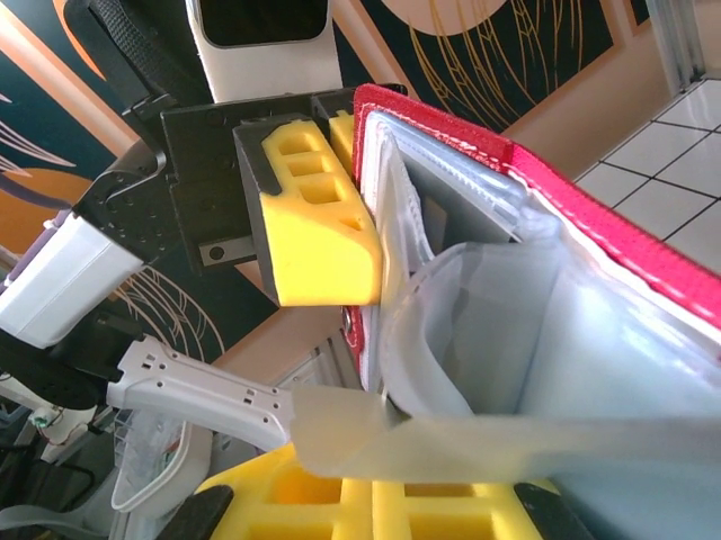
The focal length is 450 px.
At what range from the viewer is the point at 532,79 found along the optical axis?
2.318ft

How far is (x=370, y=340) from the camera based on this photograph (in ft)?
0.44

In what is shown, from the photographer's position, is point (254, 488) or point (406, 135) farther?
point (406, 135)

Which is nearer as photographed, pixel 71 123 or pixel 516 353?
pixel 516 353

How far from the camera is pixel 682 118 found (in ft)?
2.17

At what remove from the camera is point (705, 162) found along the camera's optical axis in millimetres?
582

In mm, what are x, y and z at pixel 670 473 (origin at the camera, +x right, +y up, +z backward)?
(36, -23, -51)

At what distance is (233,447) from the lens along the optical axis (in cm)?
77.3

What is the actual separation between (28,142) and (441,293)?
69.5 cm

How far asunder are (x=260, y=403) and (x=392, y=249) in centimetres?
40.2

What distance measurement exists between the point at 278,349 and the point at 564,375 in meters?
0.78

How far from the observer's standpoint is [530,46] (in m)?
0.68

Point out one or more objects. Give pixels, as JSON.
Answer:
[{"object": "see-through inner pockets", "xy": [473, 338]}]

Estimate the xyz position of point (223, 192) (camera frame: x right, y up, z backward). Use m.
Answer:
(-0.050, 0.030, -0.164)

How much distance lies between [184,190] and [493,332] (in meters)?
0.13

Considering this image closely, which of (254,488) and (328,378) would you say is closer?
(254,488)

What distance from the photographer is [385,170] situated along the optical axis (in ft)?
0.33

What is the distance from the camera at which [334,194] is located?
122 mm
